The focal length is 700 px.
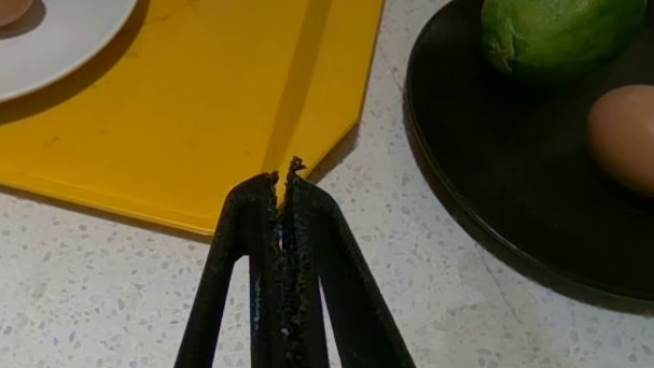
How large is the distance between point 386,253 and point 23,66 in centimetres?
19.8

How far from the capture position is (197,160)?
0.332 m

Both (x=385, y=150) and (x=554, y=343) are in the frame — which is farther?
(x=385, y=150)

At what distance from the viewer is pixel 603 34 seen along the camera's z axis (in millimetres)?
353

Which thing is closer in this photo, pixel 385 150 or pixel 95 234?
pixel 95 234

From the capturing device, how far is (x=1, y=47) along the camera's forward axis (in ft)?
1.115

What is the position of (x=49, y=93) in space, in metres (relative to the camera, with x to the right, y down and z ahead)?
(-0.140, -0.046, 0.339)

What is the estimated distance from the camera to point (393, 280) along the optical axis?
1.037 feet

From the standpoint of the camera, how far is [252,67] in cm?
37.1

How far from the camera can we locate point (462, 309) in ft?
1.031

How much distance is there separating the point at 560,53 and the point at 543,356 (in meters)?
0.142

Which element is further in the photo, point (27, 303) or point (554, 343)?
point (554, 343)

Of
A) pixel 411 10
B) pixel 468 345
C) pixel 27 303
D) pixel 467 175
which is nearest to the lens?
pixel 27 303

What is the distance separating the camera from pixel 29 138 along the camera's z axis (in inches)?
12.66

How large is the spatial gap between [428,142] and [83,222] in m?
0.165

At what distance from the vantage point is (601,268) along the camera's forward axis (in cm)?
32.4

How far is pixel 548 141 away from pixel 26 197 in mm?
256

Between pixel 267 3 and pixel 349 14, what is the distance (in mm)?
58

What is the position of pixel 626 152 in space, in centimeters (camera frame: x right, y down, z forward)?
(13.1, -1.3, 33.9)

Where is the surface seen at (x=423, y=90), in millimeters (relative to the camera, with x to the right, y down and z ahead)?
(46, -46, 365)

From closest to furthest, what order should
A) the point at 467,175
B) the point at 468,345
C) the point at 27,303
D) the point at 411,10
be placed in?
the point at 27,303 → the point at 468,345 → the point at 467,175 → the point at 411,10

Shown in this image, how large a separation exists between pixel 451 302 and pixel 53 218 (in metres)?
0.181

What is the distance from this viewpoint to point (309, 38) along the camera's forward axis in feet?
1.252
